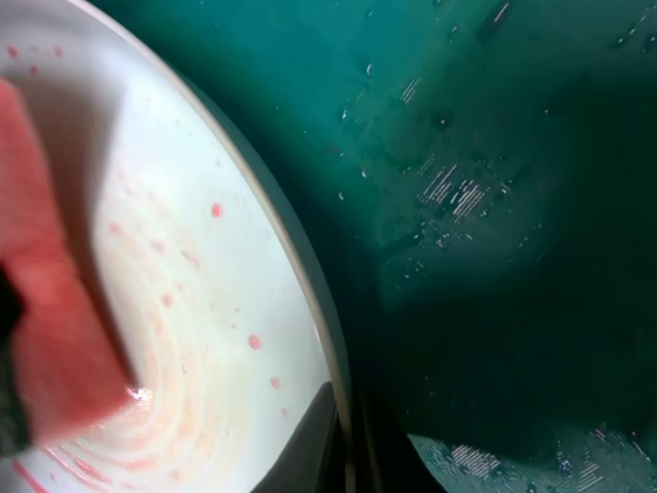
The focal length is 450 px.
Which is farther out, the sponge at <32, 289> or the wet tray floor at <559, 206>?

sponge

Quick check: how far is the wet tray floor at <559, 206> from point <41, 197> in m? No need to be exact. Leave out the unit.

0.12

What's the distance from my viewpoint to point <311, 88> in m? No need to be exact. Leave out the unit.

0.09

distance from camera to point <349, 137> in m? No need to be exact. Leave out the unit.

0.09

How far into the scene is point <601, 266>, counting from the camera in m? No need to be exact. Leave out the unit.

0.07

